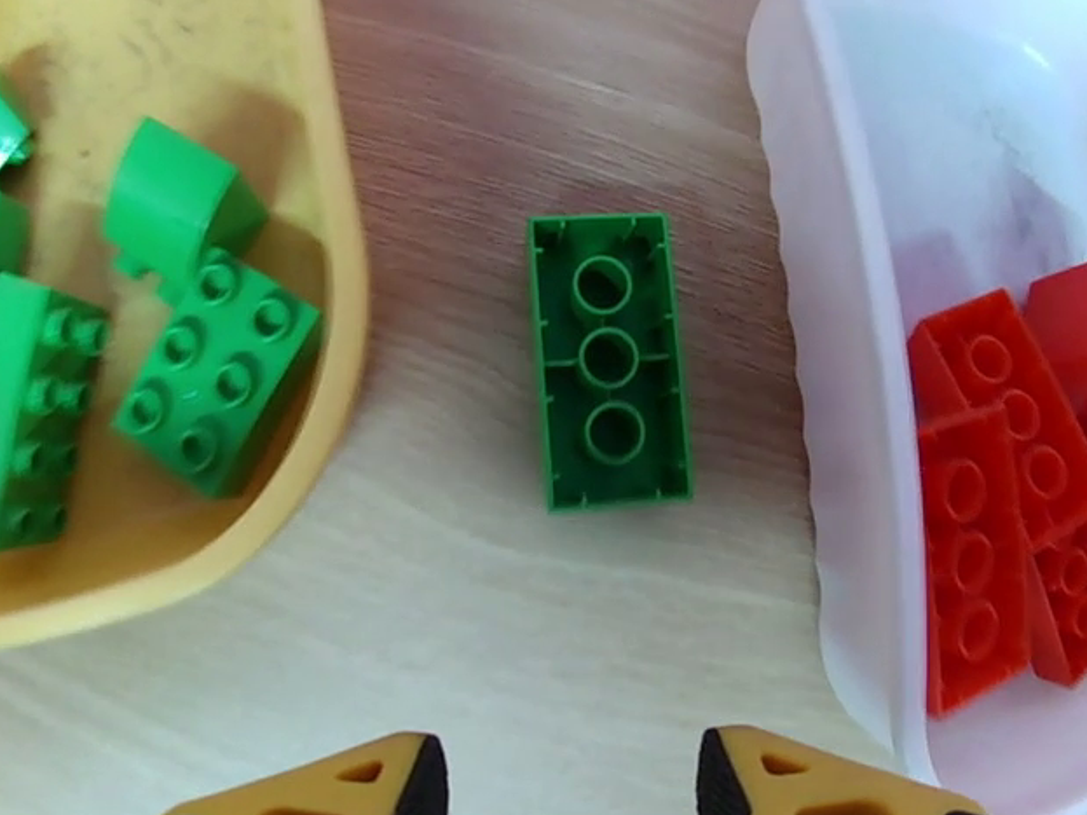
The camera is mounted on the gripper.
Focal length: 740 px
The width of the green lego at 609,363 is 3.1 cm.
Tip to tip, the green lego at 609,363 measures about 6.3 cm.
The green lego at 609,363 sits 16.2 cm from the camera.
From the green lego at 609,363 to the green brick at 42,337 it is 13.3 cm.
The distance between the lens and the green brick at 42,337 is 13.7 cm.
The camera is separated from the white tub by 19.7 cm.
